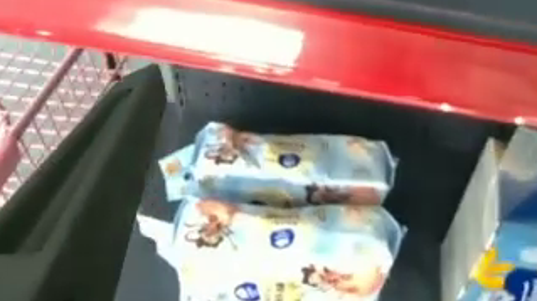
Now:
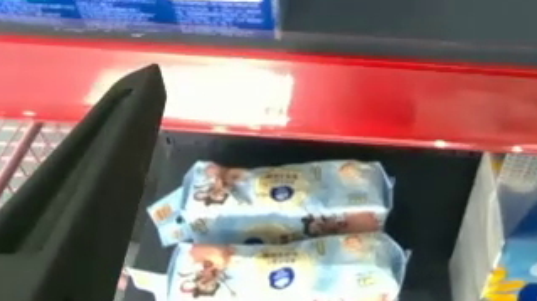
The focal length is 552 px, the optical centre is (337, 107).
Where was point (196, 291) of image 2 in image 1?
[199, 242]
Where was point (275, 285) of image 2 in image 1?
[275, 244]
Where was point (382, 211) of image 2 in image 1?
[384, 187]
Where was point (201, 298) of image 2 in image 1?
[203, 248]
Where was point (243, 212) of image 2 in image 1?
[250, 174]
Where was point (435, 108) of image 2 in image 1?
[449, 74]
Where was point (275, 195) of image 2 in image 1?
[282, 162]
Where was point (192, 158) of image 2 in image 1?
[203, 121]
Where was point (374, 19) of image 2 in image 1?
out of view
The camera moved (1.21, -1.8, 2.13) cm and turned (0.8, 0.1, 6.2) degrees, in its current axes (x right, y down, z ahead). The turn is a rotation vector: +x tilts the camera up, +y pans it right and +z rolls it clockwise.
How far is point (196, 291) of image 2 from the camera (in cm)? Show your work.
Match in image 1: (199, 242)
Lens distortion: small
Corrected for the turn = (199, 242) rotated by (-0.8, -0.1, -6.2) degrees = (213, 264)
Parallax in y = 264 - 291 = -27 px
Pixels from centre = 264 - 107 = 157 px
Depth = (focal length * move down - pixels from centre * move ahead) / parallax = (552 * (-1.8) - 157 * 2.13) / (-27) = (-993.6 - 334.41) / (-27) = -1328.01 / (-27) = 49.2 cm
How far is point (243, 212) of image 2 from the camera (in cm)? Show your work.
Match in image 1: (250, 174)
Lens distortion: small
Corrected for the turn = (250, 174) rotated by (-0.8, -0.1, -6.2) degrees = (257, 191)
Parallax in y = 191 - 212 = -21 px
Pixels from centre = 191 - 107 = 84 px
Depth = (focal length * move down - pixels from centre * move ahead) / parallax = (552 * (-1.8) - 84 * 2.13) / (-21) = (-993.6 - 178.92) / (-21) = -1172.52 / (-21) = 55.8 cm
